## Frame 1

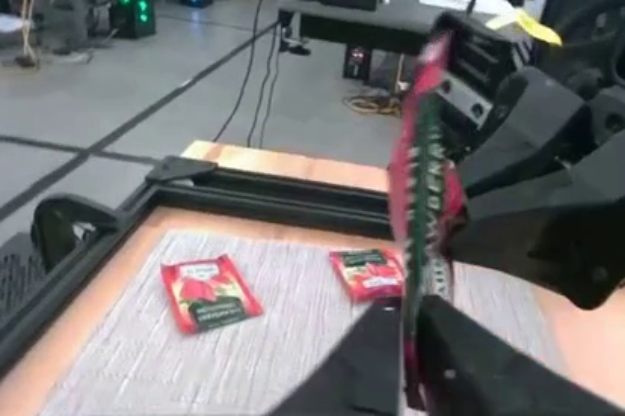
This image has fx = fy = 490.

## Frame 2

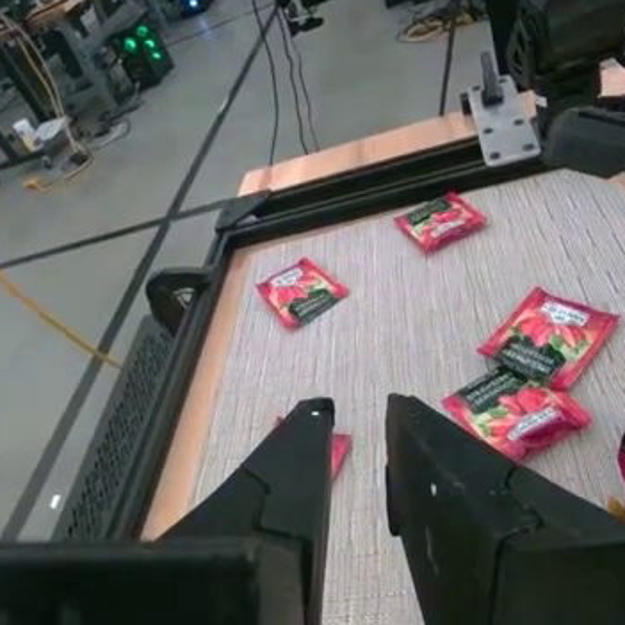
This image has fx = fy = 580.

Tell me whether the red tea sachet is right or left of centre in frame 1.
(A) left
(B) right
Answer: (A) left
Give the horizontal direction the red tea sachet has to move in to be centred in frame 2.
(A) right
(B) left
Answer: (B) left
